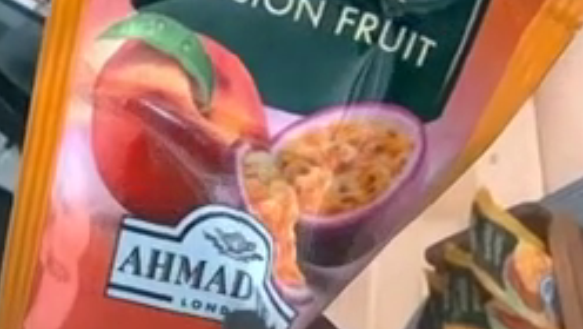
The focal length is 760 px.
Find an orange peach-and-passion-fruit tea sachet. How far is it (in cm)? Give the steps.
Pixel: (287, 74)
Edge pixels: (41, 66), (491, 142)
Span in the image = √((491 - 41)² + (142 - 66)²) = 456 px
Real span ≈ 6.3 cm
Distance = focal length × real span / span in the image = 760 × 6.3 / 456 = 10.5 cm
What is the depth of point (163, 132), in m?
0.104
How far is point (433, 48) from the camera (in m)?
0.101
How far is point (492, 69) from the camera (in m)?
0.103
